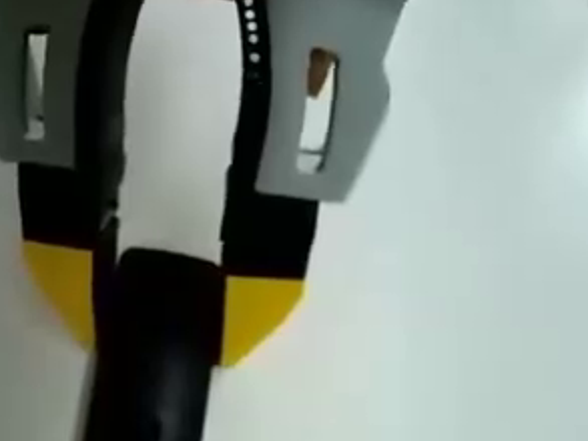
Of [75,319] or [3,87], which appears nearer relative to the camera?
[3,87]

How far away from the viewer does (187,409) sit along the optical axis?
0.380ft

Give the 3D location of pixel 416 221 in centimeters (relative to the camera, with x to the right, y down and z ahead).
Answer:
(5.7, -0.1, 19.3)

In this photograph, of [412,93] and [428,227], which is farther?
[412,93]

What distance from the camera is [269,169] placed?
0.092 m

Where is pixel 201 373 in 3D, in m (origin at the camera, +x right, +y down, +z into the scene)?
(-0.028, 0.048, 0.124)

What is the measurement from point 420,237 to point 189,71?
0.436ft

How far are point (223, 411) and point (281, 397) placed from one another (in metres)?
0.021

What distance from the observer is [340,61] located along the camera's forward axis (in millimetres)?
82

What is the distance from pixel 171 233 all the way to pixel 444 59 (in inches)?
8.76

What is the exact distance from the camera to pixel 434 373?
0.536 ft

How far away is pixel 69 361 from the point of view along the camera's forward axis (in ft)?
0.407

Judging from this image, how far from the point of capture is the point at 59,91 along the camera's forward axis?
0.078m

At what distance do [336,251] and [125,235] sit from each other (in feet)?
0.274

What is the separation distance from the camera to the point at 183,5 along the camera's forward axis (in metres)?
0.222

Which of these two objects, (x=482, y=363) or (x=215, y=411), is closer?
(x=215, y=411)

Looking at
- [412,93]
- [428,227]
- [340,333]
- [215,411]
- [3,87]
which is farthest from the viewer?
[412,93]

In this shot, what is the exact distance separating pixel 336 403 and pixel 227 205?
91mm

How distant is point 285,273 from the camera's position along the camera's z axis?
10.6 cm

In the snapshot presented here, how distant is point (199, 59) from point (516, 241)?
0.189 m

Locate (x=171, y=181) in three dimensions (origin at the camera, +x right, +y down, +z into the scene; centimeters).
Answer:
(-4.8, -1.6, 16.6)

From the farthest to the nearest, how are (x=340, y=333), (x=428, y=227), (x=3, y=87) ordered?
(x=428, y=227)
(x=340, y=333)
(x=3, y=87)

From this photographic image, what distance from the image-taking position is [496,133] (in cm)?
24.7
